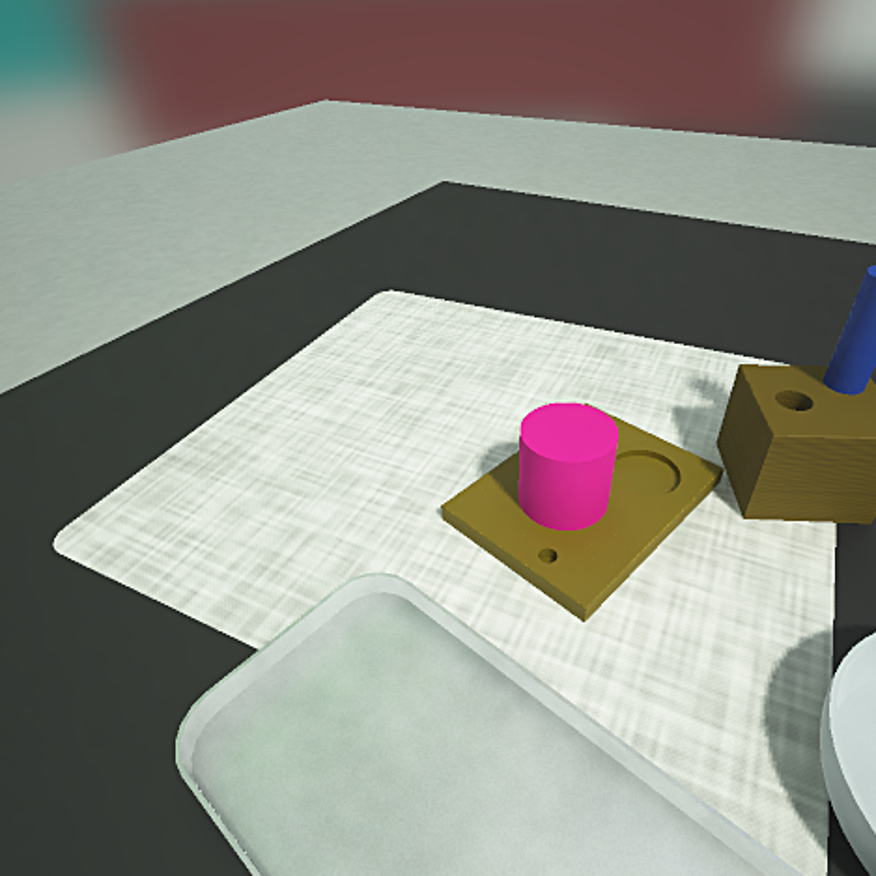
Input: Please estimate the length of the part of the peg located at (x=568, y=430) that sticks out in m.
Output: 0.047
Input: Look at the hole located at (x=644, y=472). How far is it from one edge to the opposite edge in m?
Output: 0.040
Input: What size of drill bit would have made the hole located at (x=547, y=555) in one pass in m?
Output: 0.009
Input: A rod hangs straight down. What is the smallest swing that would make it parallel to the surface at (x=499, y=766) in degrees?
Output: 90
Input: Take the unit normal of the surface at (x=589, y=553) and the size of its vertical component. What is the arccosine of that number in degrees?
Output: 0
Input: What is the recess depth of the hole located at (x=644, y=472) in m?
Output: 0.005
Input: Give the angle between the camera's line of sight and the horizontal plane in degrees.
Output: 38
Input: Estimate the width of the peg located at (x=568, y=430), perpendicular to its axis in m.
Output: 0.049
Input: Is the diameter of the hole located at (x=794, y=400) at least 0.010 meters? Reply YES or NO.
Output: YES
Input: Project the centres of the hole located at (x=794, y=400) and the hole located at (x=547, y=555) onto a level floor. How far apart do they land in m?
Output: 0.144
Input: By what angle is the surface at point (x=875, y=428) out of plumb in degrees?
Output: 89
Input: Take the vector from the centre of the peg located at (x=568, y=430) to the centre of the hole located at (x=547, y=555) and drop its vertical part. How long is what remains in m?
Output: 0.042
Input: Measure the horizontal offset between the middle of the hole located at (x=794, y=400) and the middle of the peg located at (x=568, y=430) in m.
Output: 0.121
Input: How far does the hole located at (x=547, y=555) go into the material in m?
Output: 0.007
